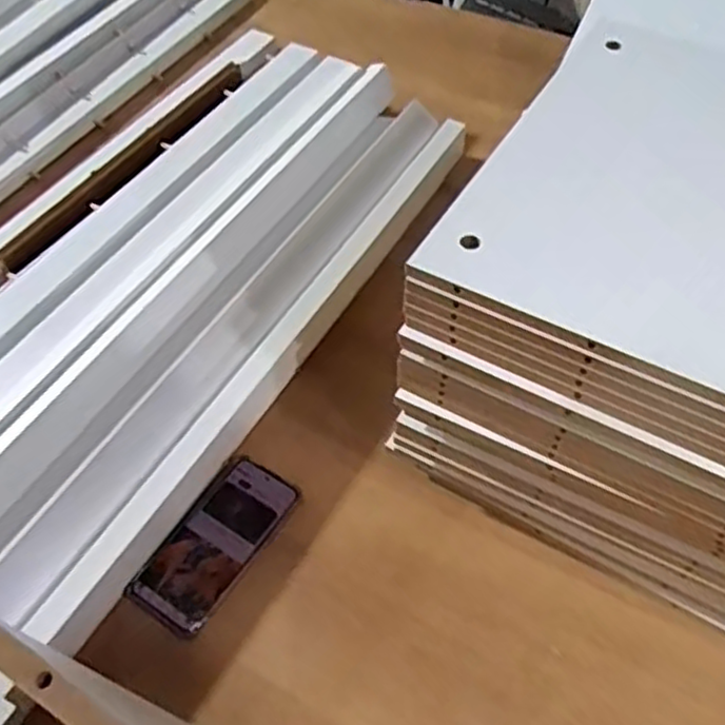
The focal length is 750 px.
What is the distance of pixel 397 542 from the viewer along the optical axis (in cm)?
69.5

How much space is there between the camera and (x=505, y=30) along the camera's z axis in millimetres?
1217

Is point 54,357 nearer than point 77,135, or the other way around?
point 54,357

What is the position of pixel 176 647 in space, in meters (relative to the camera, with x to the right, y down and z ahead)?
(-0.159, 0.243, 0.642)

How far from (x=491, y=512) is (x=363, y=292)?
12.28 inches

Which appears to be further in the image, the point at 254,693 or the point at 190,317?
the point at 190,317

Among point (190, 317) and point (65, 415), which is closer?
point (65, 415)

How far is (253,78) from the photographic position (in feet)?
3.380

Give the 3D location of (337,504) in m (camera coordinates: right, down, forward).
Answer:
(-0.024, 0.135, 0.717)

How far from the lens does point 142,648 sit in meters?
0.642

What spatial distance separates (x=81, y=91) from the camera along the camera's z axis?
3.559ft

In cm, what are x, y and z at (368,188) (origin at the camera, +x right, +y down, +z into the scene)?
(0.7, -20.8, 89.5)

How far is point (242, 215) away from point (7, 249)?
28.8cm

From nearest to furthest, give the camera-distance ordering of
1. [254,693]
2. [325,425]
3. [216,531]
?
[254,693]
[216,531]
[325,425]

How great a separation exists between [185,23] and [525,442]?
0.980 metres

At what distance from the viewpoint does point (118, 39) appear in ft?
3.798

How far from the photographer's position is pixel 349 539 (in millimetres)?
695

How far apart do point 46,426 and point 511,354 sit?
433 mm

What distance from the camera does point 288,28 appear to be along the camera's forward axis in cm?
127.4

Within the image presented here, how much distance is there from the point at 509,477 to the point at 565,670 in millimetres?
166

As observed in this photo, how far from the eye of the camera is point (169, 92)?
3.769 ft

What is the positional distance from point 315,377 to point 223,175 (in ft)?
0.904

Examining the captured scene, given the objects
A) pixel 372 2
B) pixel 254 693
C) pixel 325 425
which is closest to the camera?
pixel 254 693
